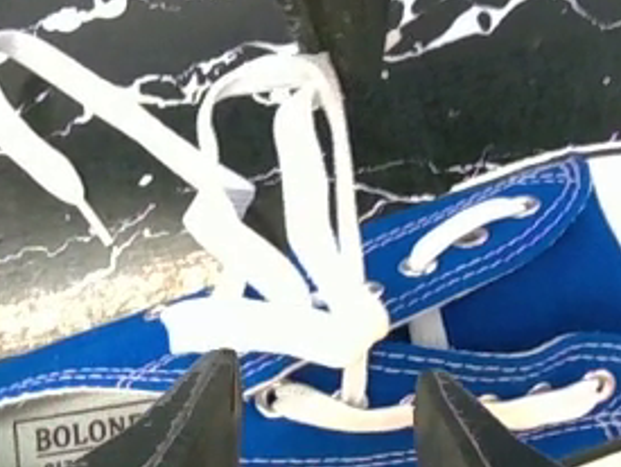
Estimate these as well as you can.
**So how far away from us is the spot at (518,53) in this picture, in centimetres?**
28.7

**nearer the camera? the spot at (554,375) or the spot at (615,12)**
spot at (554,375)

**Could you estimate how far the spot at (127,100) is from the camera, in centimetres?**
28.9

